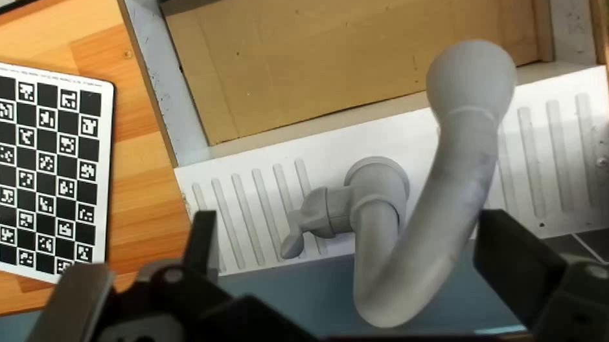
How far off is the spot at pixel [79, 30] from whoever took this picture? Roughly 39.1 centimetres.
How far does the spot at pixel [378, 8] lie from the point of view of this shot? It's roughly 44.3 centimetres from the lens.
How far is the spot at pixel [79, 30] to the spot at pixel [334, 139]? That's roughly 23.5 centimetres.
